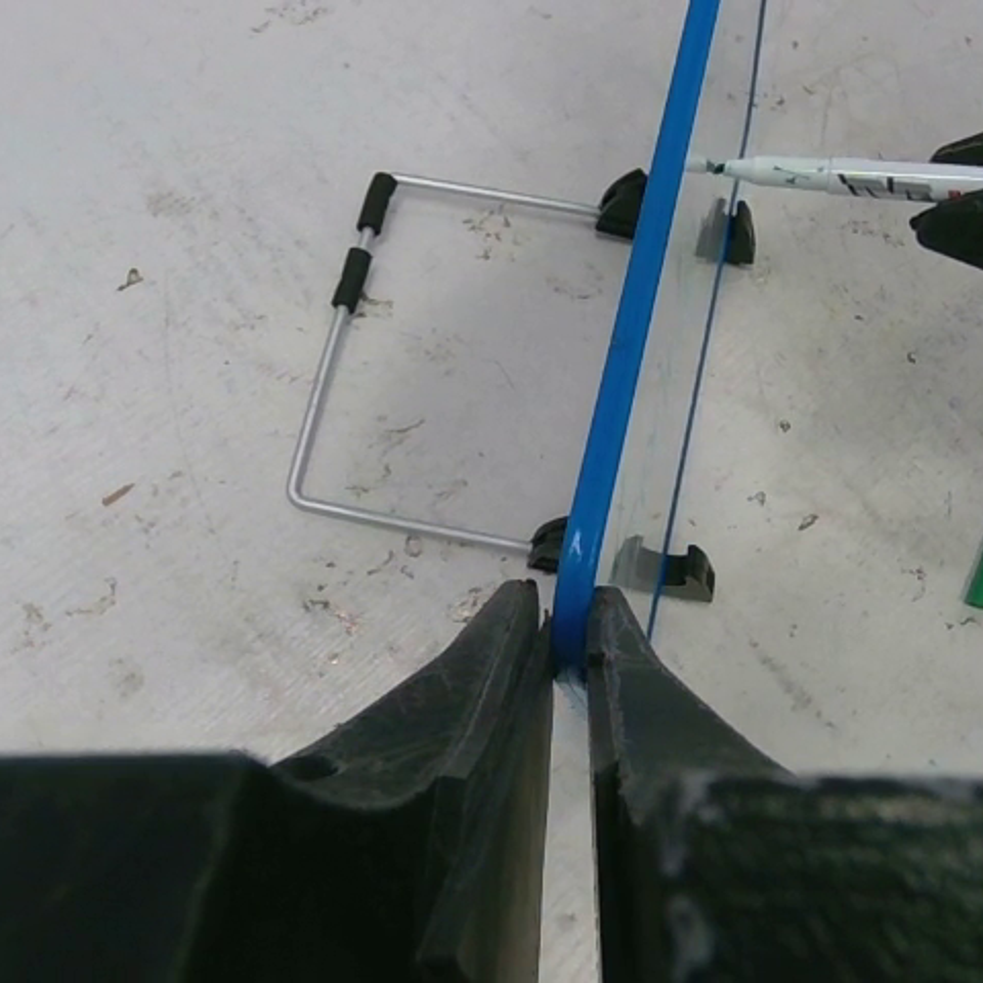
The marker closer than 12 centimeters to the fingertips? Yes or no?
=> No.
